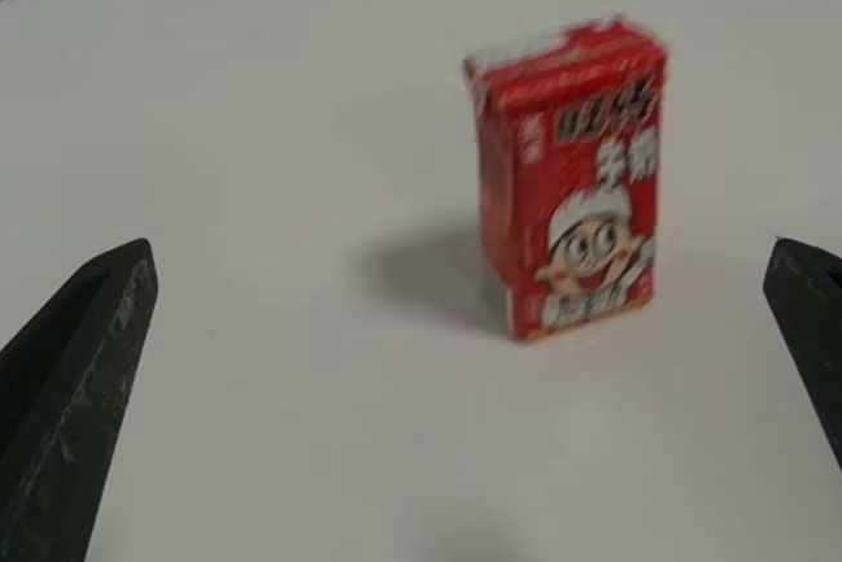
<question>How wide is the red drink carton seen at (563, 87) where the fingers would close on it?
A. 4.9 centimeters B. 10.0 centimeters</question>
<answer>A. 4.9 centimeters</answer>
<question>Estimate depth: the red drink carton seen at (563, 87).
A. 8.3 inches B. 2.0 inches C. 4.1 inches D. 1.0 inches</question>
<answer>A. 8.3 inches</answer>
